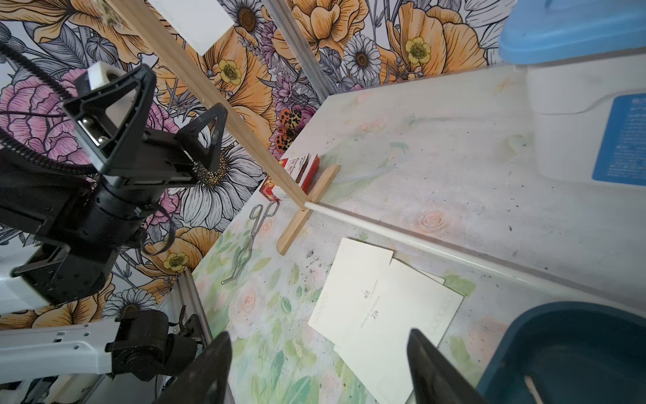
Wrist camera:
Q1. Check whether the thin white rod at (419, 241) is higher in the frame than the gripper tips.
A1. Yes.

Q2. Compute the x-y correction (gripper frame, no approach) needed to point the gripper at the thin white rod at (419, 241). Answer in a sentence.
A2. The in-plane displacement from the gripper axis to the thin white rod at (419, 241) amounts to 0.133 metres to the right and 0.079 metres down.

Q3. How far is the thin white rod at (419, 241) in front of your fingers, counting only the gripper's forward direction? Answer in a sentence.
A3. The remaining forward travel before the fingers are even with the thin white rod at (419, 241) is 0.188 metres.

